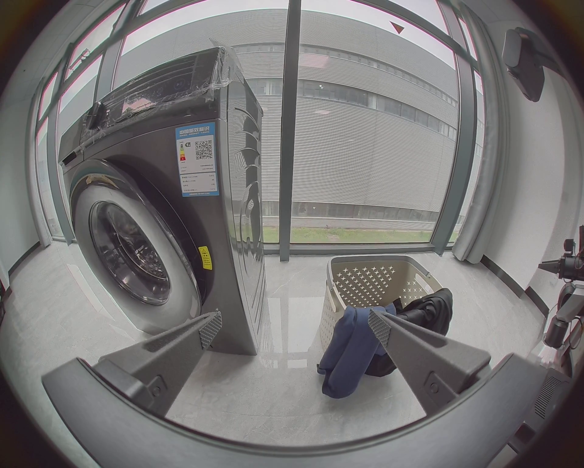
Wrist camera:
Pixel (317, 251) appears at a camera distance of 1.160 m.
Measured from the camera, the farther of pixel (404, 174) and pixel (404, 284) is pixel (404, 174).
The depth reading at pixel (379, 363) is 0.379 m.
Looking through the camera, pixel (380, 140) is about 0.892 m away.
